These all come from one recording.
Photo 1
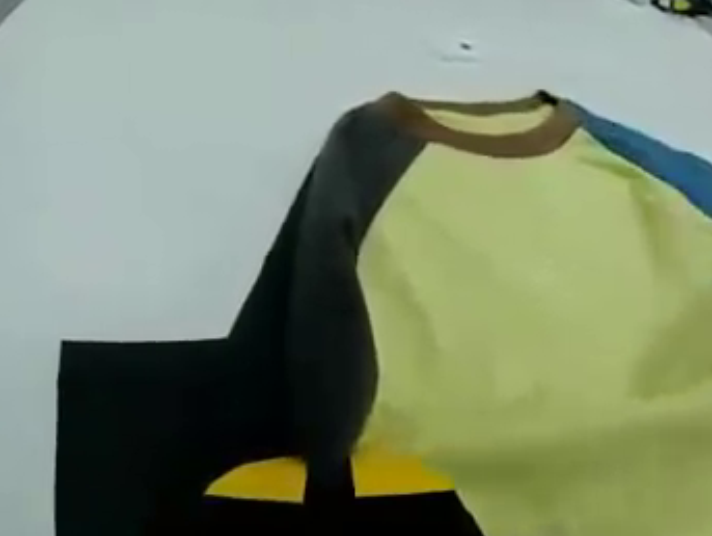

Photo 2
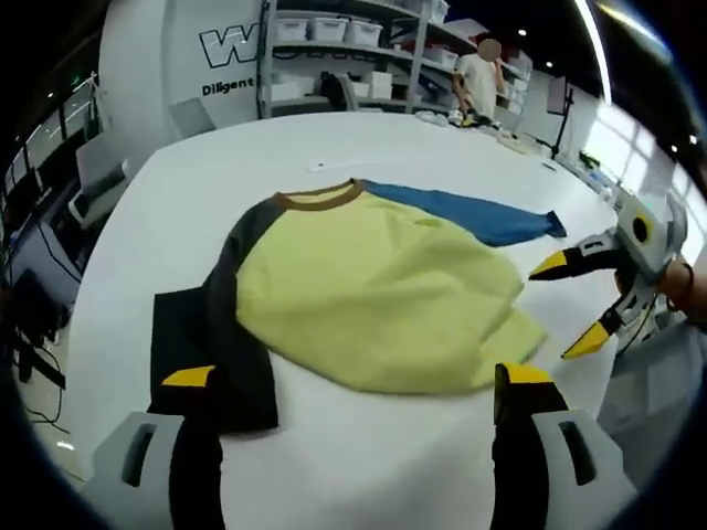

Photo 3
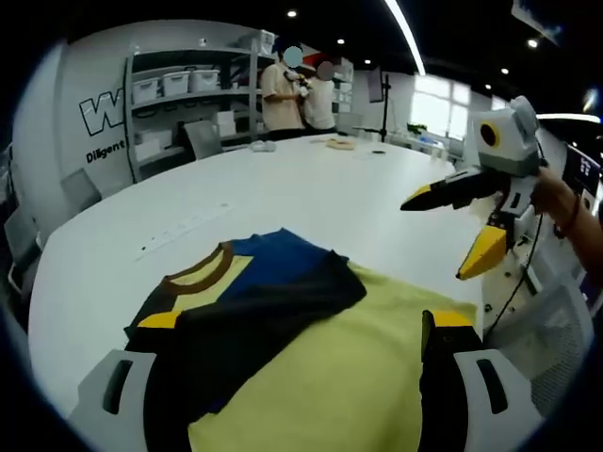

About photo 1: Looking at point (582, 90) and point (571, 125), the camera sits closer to point (571, 125).
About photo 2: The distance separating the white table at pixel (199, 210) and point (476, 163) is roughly sixty-seven centimetres.
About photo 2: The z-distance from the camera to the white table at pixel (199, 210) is thirty centimetres.
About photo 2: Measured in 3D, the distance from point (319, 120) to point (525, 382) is eighty-nine centimetres.
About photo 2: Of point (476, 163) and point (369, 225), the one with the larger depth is point (476, 163).
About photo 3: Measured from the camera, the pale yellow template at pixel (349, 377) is sixteen centimetres away.
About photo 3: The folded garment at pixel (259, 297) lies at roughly twenty-five centimetres from the camera.
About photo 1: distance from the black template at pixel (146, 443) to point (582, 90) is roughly thirty-nine centimetres
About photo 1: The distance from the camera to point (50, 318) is fifteen centimetres.
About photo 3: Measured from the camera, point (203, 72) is one hundred forty centimetres away.
